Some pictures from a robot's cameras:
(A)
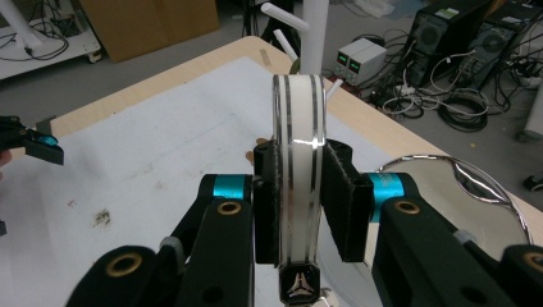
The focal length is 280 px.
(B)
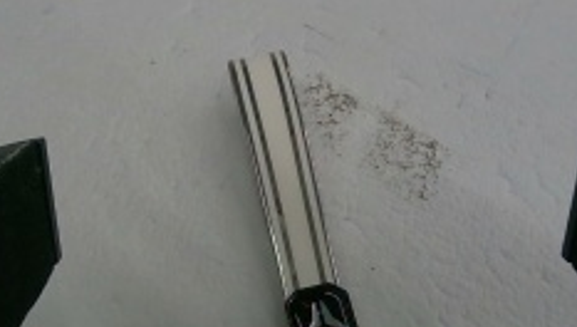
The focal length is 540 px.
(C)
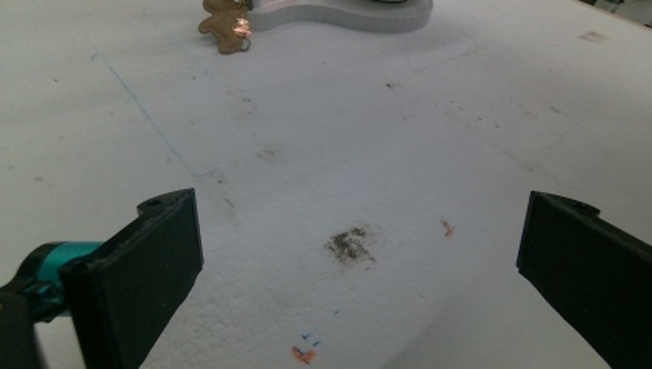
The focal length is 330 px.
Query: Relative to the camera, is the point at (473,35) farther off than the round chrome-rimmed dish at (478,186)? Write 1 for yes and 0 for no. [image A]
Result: 1
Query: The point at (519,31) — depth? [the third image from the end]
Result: 1.157 meters
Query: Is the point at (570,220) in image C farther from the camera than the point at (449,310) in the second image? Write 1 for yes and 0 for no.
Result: 0
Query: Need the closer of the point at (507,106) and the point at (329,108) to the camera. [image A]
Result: the point at (329,108)
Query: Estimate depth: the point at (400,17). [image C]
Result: 0.336 meters
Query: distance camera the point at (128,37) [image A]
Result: 1.617 meters
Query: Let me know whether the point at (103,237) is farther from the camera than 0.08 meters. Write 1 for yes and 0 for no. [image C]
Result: 1
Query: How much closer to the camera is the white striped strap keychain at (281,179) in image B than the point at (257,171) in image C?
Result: 0.039 meters
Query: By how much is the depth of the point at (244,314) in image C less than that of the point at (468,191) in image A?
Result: 0.096 meters
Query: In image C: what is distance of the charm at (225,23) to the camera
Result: 0.268 meters
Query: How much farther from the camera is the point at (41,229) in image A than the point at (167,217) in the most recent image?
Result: 0.249 meters
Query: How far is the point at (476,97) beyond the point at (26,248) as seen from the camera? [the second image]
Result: 0.091 meters
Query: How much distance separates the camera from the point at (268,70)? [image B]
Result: 0.158 meters
